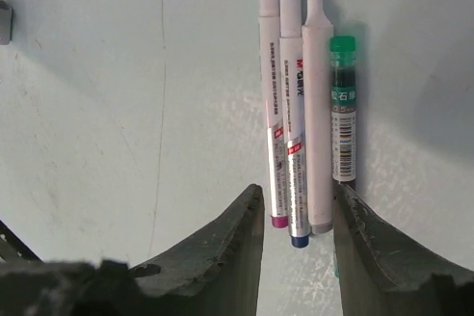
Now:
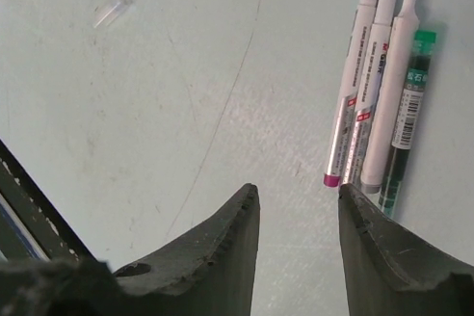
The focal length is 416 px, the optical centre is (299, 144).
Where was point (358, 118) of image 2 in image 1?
[290, 150]
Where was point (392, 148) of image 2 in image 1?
[334, 181]
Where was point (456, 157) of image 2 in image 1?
[409, 181]
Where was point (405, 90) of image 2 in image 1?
[332, 112]
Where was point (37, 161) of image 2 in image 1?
[13, 216]
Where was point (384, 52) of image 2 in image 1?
[300, 70]
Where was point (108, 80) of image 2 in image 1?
[48, 130]
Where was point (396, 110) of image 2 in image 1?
[328, 137]
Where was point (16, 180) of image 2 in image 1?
[2, 236]
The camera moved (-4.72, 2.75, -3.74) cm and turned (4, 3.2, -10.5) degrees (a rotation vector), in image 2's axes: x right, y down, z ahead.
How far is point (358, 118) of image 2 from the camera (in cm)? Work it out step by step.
Same point in image 1: (290, 150)
Lens distortion: small
Corrected for the turn = (290, 150) rotated by (-4, -3.2, 10.5) degrees = (263, 175)
Disparity in x = 263 - 358 = -95 px
Pixels from centre = 263 - 299 = -36 px
Depth = (focal length * move right - pixels from centre * move ahead) / disparity = (416 * (-4.72) - (-36) * (-3.74)) / (-95) = (-1963.52 - 134.64) / (-95) = -2098.16 / (-95) = 22.1 cm
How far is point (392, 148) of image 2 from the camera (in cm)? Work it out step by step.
Same point in image 1: (334, 181)
Lens distortion: small
Corrected for the turn = (334, 181) rotated by (-4, -3.2, 10.5) degrees = (301, 214)
Disparity in x = 301 - 392 = -91 px
Pixels from centre = 301 - 299 = 2 px
Depth = (focal length * move right - pixels from centre * move ahead) / disparity = (416 * (-4.72) - 2 * (-3.74)) / (-91) = (-1963.52 - (-7.48)) / (-91) = -1956.04 / (-91) = 21.5 cm
